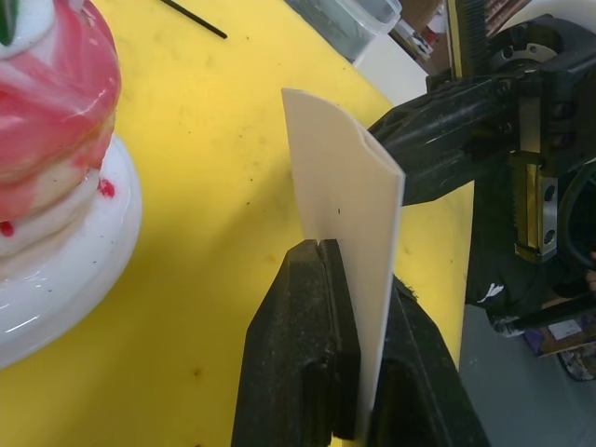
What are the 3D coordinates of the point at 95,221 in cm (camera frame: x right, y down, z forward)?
(-7.0, 0.0, 12.7)

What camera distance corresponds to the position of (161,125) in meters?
0.184

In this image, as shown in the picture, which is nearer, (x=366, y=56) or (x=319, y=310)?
(x=319, y=310)

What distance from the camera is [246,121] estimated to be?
0.732 ft

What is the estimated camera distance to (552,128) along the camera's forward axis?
0.381 ft

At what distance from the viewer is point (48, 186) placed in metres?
0.096

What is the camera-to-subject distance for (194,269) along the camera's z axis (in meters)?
0.152

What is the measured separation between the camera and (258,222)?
0.609 feet

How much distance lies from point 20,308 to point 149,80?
0.447 feet

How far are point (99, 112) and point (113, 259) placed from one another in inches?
2.16

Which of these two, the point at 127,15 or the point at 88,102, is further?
the point at 127,15

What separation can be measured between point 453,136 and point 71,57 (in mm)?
109

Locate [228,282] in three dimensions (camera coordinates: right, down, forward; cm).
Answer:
(-2.9, 2.6, 15.7)

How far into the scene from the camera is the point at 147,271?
0.462ft

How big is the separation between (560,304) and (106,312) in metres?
1.039

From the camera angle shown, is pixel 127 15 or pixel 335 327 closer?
pixel 335 327

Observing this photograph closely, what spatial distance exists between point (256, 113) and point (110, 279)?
14.6 centimetres

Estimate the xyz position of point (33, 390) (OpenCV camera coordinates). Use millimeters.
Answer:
(-75, 49, 104)

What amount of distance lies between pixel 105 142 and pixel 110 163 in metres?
0.036

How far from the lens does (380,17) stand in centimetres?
37.1

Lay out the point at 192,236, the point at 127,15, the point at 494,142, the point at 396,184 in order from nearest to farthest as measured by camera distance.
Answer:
the point at 396,184
the point at 494,142
the point at 192,236
the point at 127,15

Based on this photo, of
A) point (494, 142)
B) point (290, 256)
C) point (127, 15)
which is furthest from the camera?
point (127, 15)

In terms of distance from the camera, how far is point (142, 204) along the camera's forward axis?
15.4 cm
